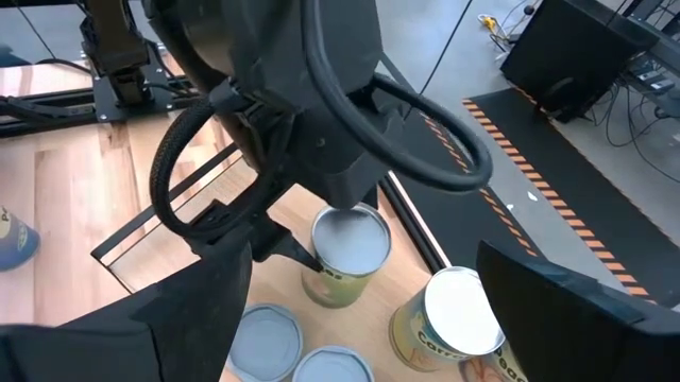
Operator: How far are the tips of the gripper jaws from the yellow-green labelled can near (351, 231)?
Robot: About 16.9 centimeters.
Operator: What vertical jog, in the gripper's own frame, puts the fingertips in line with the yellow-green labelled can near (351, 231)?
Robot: 7.1 centimeters down.
